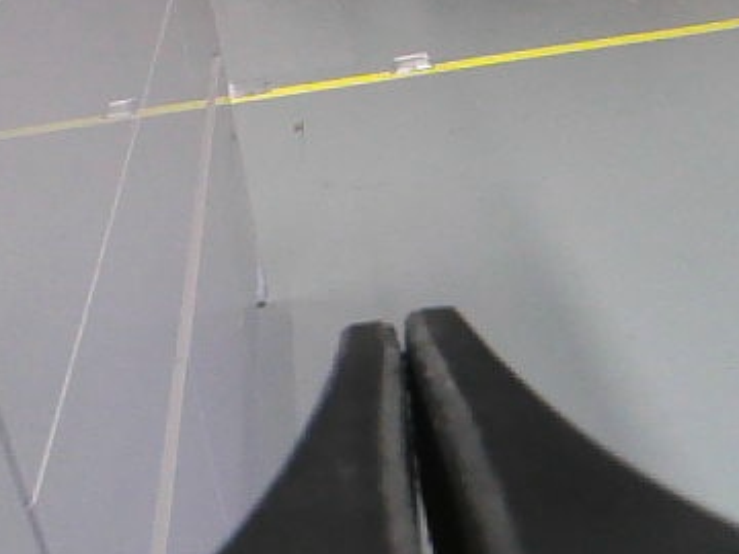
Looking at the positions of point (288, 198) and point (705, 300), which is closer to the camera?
point (705, 300)

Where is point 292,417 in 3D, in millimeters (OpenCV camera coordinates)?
(-113, 204, 1507)

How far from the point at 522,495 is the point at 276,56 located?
281.2cm

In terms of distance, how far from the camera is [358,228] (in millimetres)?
1948

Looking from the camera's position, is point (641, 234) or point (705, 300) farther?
point (641, 234)

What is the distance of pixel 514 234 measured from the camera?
73.34 inches

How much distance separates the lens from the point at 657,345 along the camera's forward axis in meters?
1.558

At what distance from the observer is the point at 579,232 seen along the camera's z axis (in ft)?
6.052

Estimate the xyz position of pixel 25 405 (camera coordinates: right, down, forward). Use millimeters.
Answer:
(-161, 60, 478)

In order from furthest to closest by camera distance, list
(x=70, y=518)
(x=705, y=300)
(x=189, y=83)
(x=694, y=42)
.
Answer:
(x=694, y=42), (x=705, y=300), (x=189, y=83), (x=70, y=518)

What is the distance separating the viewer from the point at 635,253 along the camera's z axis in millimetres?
1773

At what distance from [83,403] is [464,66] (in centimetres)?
212.9

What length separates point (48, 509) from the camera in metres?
0.493

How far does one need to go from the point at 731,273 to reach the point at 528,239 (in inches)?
13.50

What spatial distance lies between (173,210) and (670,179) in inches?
50.95

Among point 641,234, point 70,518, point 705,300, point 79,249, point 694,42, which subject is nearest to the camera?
point 70,518

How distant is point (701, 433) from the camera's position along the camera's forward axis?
1.399 m

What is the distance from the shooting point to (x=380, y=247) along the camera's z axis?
188.0 centimetres

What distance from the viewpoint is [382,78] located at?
2.572 metres

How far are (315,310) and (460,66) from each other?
3.557 feet

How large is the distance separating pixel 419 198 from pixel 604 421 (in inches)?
28.01

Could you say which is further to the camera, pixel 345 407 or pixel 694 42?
pixel 694 42

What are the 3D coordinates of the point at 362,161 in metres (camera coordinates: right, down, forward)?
(-0.014, -0.251, 2.188)
